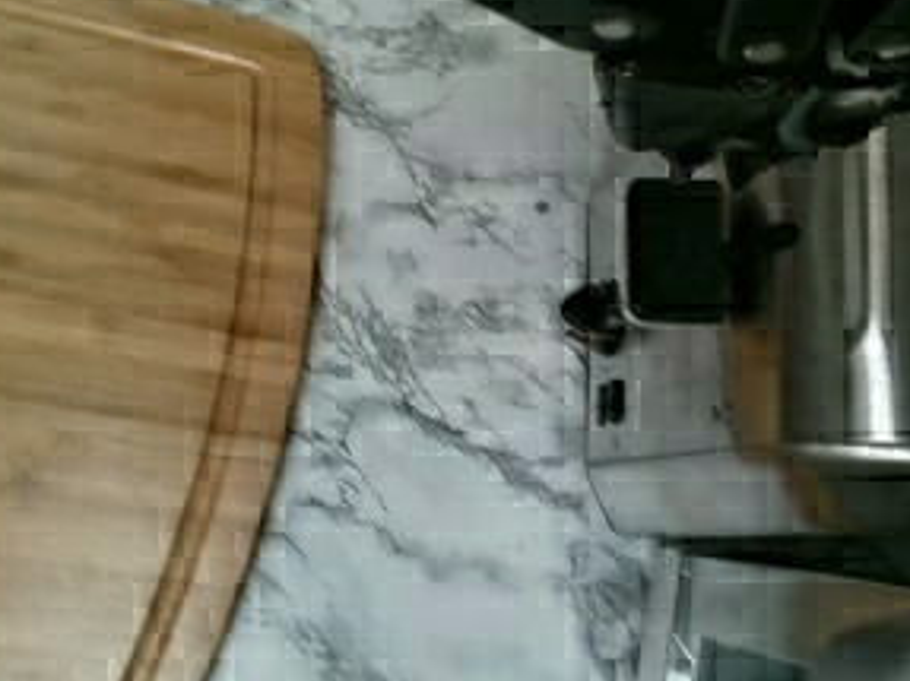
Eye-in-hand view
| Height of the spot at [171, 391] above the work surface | 0.8 in |
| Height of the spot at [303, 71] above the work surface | 0.8 in |
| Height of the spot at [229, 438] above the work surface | 0.8 in |
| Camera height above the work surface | 15.2 in |
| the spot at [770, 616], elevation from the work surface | 4.4 in |
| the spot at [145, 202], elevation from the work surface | 0.8 in |
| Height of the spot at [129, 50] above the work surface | 0.8 in |
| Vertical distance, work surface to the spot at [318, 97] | 0.8 in |
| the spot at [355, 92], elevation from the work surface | 0.0 in |
